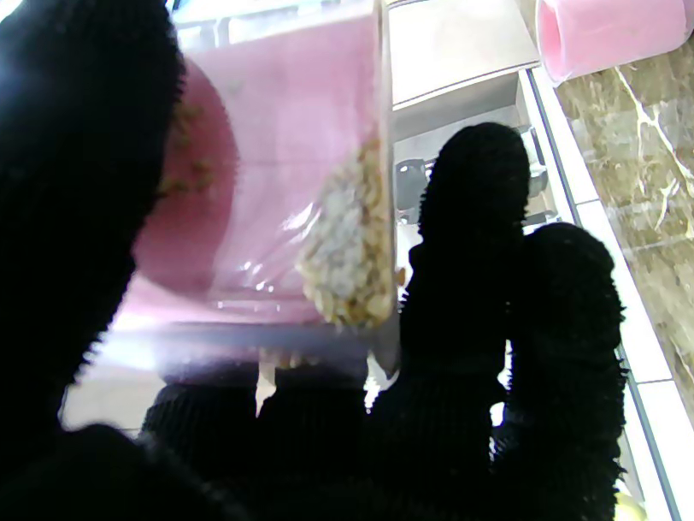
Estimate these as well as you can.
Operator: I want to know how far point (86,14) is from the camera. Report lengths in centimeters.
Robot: about 6 cm
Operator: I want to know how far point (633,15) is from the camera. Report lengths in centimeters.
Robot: about 31 cm
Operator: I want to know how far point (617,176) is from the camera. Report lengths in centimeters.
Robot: about 51 cm
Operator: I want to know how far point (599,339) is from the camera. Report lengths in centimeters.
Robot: about 10 cm
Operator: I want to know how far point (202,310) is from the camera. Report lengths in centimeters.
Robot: about 8 cm
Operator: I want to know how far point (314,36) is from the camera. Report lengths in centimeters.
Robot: about 9 cm
